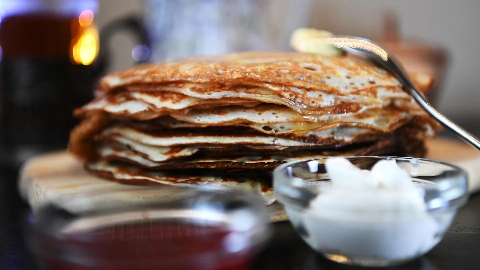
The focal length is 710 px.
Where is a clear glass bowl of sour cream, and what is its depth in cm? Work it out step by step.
Position in the image: (371, 205)
Endpoints: (276, 198), (463, 204)
Size in pixels = √((463 - 276)² + (204 - 198)²) = 187 px
Actual size ≈ 8.2 cm
Depth = focal length · actual size / size in pixels = 710 · 8.2 / 187 = 31.1 cm
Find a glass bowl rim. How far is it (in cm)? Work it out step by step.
Position in the image: (444, 191)
Endpoints: (274, 183), (467, 186)
Size in pixels = √((467 - 274)² + (186 - 183)²) = 193 px
Actual size ≈ 8.6 cm
Depth = focal length · actual size / size in pixels = 710 · 8.6 / 193 = 31.6 cm
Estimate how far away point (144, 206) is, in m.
0.320
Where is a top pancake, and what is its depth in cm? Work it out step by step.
Position in the image: (268, 74)
Endpoints: (102, 79), (431, 79)
Size in pixels = 431 - 102 = 329 px
Actual size ≈ 18.0 cm
Depth = focal length · actual size / size in pixels = 710 · 18.0 / 329 = 38.8 cm
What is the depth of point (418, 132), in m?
0.440
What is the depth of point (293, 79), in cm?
37.1
